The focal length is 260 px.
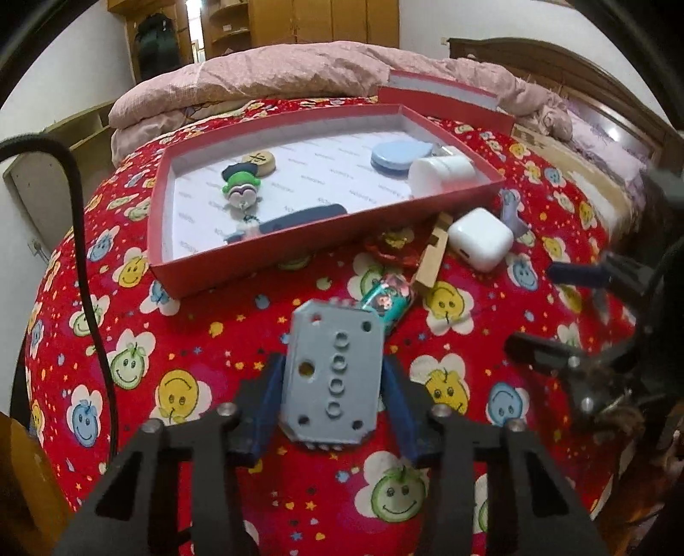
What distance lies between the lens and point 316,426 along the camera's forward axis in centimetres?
10.1

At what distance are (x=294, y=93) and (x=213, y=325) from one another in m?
0.73

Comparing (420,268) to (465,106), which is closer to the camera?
(420,268)

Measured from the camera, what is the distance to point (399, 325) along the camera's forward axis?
13.7cm

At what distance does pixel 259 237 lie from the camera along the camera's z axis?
0.12 m

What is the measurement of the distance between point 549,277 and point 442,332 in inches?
5.18

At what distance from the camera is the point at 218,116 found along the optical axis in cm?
44.4

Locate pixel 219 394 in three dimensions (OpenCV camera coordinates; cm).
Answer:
(-5.5, 5.1, 11.5)

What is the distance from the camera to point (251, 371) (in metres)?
0.12

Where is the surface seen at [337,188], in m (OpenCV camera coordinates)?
(0.005, -0.083, 0.197)

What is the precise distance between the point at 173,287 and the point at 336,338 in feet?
0.31

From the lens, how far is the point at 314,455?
0.10 m

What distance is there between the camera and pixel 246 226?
6.76 inches

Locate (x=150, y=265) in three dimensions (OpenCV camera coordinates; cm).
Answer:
(-9.3, -1.4, 11.1)

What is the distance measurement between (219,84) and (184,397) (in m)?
0.77

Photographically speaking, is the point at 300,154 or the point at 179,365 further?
the point at 300,154

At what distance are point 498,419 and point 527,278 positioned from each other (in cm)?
11.5

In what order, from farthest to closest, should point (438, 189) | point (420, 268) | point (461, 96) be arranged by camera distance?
point (461, 96)
point (438, 189)
point (420, 268)

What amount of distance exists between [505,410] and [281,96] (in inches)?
31.82

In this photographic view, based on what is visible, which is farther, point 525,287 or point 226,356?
point 525,287

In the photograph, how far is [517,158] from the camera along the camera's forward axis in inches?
10.65

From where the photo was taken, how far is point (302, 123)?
0.790 ft

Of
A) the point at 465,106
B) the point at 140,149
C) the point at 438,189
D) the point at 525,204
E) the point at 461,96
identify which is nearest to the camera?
the point at 438,189
